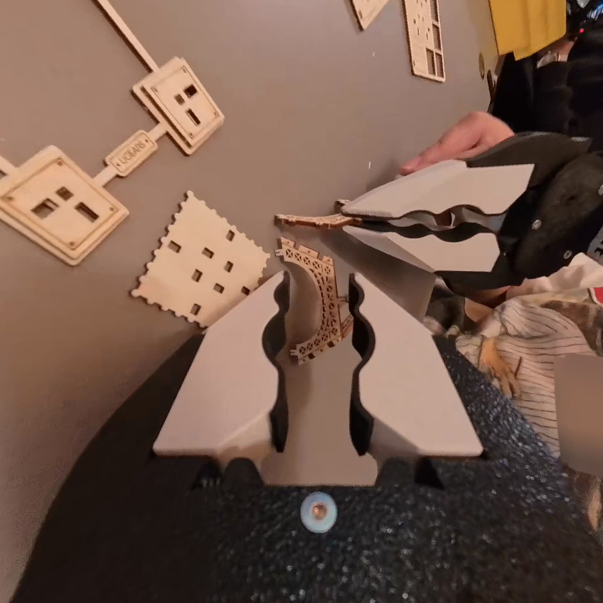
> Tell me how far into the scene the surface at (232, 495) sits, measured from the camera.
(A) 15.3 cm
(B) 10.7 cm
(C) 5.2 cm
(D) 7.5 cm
(C)
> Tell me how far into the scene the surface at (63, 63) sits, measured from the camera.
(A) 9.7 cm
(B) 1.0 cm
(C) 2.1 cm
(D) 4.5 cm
(A)
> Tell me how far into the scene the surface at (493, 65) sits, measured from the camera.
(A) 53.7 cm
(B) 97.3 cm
(A)
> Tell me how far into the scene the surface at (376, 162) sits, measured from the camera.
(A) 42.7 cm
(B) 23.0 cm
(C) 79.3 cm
(B)
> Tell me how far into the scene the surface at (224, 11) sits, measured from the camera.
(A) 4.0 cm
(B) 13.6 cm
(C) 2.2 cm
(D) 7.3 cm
(B)
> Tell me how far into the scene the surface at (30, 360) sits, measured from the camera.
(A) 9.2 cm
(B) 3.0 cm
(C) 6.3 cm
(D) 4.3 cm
(A)
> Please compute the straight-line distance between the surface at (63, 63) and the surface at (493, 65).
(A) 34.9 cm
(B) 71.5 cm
(B)
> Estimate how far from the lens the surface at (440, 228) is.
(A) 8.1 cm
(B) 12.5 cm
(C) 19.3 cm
(C)
